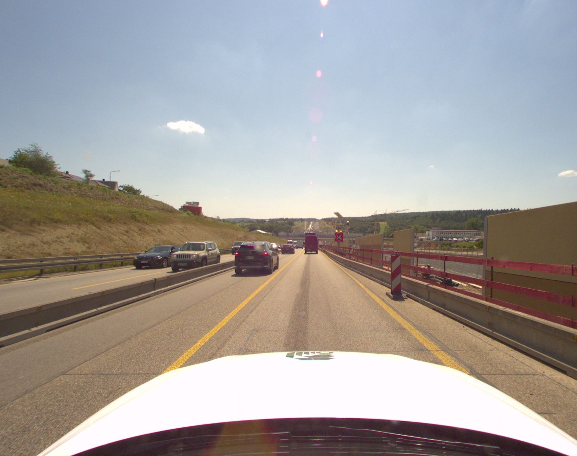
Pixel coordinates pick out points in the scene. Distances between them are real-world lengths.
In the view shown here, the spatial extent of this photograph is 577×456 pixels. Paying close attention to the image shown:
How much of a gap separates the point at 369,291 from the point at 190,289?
593 centimetres

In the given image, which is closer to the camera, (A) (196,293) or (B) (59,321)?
(B) (59,321)

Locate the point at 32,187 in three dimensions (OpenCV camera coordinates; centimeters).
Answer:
(-3294, -504, 3991)

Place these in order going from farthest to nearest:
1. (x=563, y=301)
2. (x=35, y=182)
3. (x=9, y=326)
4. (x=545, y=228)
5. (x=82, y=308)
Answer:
(x=35, y=182)
(x=545, y=228)
(x=82, y=308)
(x=9, y=326)
(x=563, y=301)

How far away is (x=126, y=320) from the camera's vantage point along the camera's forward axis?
19.7 ft

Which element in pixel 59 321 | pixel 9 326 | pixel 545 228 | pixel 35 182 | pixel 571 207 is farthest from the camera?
pixel 35 182

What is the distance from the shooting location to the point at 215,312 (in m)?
6.52

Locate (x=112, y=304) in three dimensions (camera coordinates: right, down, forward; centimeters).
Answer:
(-414, 179, 706)

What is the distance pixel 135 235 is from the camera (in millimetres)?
33639

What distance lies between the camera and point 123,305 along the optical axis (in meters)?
7.39

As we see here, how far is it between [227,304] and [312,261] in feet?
57.1

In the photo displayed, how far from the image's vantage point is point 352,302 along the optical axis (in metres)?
7.26

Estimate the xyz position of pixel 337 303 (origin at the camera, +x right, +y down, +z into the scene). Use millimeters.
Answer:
(1246, 1871, 7143)

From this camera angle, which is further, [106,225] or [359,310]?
[106,225]

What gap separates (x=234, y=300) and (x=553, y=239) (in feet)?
34.5

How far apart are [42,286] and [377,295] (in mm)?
12185

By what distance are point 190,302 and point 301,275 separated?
6732mm

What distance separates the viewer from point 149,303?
7.77 metres

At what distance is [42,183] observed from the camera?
4197cm

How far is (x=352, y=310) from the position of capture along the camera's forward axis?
20.8ft

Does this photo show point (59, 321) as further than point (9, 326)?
Yes

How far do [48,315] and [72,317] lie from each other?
472 millimetres

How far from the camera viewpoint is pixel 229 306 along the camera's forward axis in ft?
23.1
